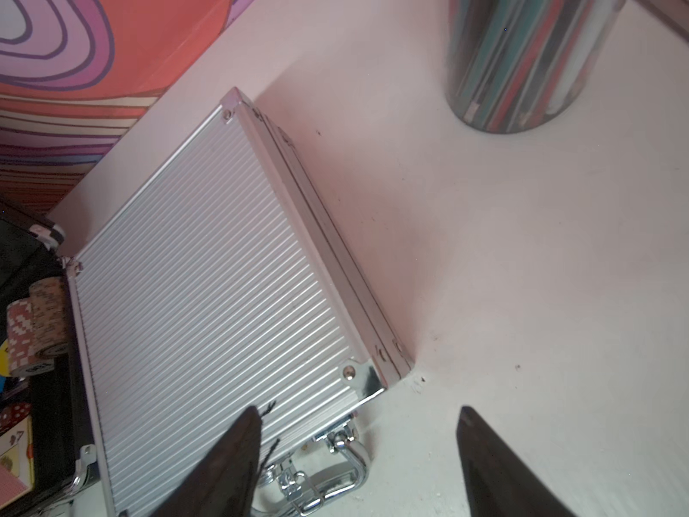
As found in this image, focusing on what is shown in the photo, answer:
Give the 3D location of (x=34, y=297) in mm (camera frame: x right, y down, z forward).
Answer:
(-320, 38, 316)

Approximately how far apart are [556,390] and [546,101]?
15.7 centimetres

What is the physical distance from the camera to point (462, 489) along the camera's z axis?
169 millimetres

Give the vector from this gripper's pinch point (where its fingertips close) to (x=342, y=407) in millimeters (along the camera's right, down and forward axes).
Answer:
(-6, 21, 53)

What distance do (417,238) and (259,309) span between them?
11.6cm

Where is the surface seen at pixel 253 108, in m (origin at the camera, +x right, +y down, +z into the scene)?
(-0.070, -0.109, 0.230)

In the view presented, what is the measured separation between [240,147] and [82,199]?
334 millimetres

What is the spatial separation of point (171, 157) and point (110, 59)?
0.219m

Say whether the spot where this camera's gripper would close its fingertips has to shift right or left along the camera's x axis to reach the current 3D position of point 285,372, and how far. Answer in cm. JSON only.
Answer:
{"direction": "left", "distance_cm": 3.8}

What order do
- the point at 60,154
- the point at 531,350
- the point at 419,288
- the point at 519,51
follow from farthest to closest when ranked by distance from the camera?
the point at 60,154 > the point at 419,288 > the point at 531,350 > the point at 519,51

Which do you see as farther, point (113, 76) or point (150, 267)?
point (113, 76)

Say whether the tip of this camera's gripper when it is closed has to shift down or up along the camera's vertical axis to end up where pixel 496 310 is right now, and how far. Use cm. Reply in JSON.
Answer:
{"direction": "up", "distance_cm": 2.0}

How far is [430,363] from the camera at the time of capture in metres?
0.188

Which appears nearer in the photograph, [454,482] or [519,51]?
[519,51]

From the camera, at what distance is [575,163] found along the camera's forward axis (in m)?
0.174

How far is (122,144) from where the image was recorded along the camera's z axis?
0.388 m

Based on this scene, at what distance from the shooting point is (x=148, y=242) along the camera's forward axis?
0.761 ft

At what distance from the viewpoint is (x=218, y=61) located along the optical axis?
0.334m

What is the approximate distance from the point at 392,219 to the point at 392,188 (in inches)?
0.91

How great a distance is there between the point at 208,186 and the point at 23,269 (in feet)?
0.967

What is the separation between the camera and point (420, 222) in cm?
20.7

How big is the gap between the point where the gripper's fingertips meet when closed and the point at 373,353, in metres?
0.060

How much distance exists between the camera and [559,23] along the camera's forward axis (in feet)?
0.399

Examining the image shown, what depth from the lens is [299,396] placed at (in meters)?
0.158

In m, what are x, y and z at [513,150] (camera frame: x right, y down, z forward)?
(0.115, -0.068, 0.190)

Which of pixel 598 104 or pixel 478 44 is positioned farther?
pixel 598 104

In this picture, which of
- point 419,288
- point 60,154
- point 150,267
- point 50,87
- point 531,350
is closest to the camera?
point 531,350
